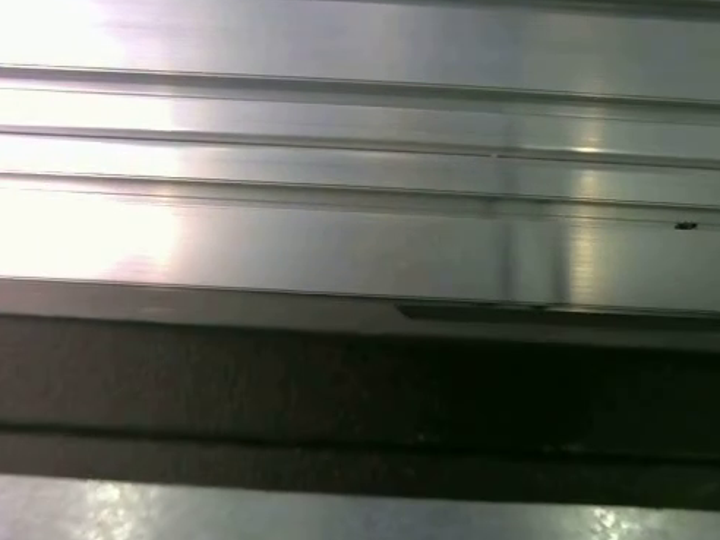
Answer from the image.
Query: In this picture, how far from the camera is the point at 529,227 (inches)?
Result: approximately 8.9 in
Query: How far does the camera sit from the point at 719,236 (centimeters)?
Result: approximately 22.3 cm
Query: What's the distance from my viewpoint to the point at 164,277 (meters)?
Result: approximately 0.230 m
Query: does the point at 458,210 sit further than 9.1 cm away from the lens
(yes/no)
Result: yes
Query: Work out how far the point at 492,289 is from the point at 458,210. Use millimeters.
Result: approximately 34 mm
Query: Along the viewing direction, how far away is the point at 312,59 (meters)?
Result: approximately 0.220 m
